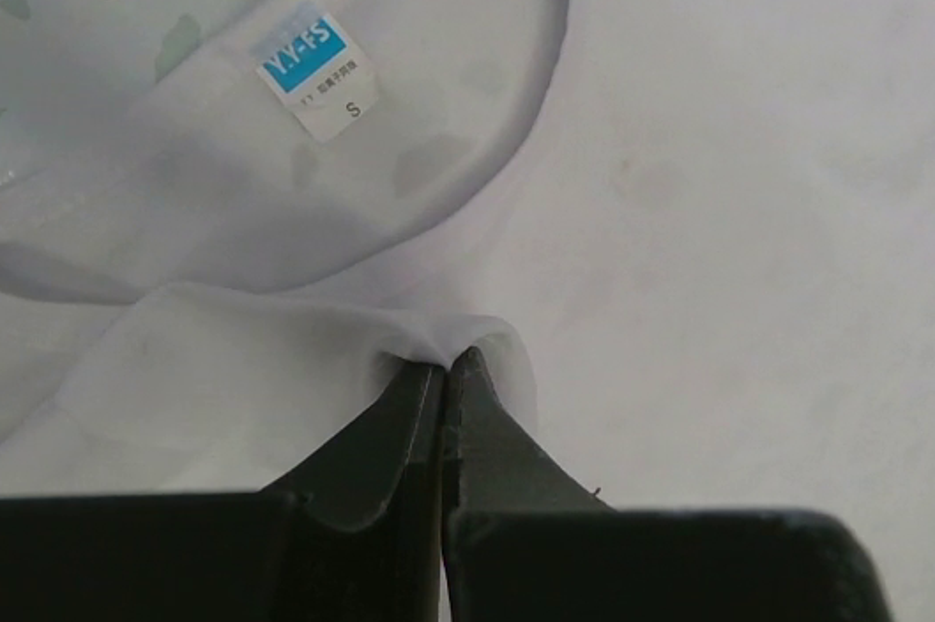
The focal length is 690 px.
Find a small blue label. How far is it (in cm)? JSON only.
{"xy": [317, 45], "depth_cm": 18.3}
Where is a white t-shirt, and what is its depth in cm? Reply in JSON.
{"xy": [752, 242], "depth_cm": 25.7}
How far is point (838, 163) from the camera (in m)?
0.26
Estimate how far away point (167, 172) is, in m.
0.18
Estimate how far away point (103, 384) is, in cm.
18.1
